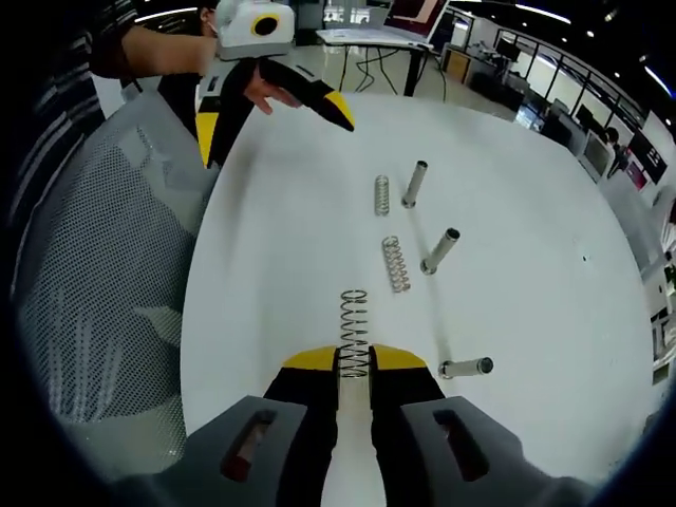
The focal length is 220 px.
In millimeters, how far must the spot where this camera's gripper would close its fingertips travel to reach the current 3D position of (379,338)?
49

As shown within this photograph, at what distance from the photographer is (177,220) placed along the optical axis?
0.203 metres

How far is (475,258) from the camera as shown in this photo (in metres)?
0.214

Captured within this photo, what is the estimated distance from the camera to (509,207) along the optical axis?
0.265 m

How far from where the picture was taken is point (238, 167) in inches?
10.81

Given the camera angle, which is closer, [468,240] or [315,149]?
[468,240]

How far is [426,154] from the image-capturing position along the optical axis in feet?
1.017

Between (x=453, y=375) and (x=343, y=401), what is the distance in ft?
0.286

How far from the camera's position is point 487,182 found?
290 millimetres

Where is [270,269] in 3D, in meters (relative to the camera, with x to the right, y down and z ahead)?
(-0.069, 0.018, 0.196)

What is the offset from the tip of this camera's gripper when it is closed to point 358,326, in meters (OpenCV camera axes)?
(0.005, 0.000, 0.048)

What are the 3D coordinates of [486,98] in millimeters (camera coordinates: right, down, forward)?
(2816, -3065, 3085)

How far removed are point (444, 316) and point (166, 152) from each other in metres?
0.347

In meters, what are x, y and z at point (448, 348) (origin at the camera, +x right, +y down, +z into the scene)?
(0.086, 0.083, 0.164)

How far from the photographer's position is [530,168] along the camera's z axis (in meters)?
0.348

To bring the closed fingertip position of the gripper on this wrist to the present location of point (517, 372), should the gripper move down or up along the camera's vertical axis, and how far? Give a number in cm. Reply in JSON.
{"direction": "down", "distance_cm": 5.8}

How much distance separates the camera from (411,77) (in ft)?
1.949

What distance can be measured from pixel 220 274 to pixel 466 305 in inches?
9.27

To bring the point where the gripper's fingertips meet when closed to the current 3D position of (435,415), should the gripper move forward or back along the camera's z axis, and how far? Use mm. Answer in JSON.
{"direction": "back", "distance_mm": 77}

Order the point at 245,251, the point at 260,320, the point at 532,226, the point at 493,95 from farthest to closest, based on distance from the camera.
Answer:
the point at 493,95, the point at 532,226, the point at 245,251, the point at 260,320

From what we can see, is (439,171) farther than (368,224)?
Yes

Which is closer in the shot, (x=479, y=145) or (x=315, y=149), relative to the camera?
(x=315, y=149)

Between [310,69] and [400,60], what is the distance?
11.437 ft

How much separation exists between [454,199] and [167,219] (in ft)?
1.137

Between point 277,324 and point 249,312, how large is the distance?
2.7cm

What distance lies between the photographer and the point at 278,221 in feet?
0.740

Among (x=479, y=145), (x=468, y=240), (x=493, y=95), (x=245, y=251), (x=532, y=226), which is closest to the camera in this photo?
(x=245, y=251)
